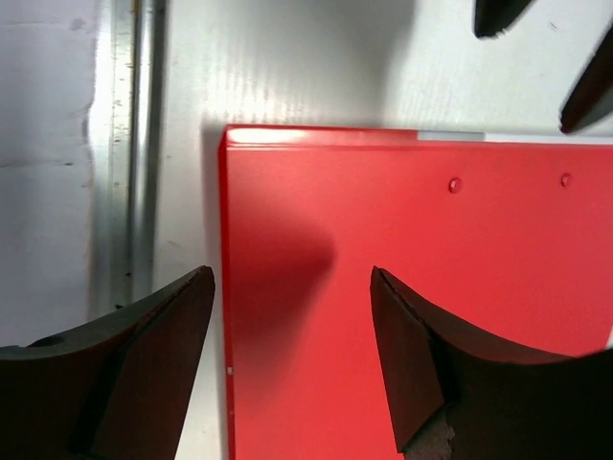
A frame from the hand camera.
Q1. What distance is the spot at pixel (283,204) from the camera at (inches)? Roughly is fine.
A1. About 6in

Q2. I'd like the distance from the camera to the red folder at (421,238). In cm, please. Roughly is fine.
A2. About 19cm

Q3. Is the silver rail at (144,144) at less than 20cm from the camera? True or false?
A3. True

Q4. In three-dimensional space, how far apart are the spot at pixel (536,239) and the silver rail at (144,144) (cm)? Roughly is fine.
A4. About 22cm

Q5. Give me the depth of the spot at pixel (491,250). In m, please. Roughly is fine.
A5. About 0.21m

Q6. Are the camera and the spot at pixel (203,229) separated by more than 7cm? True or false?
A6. True

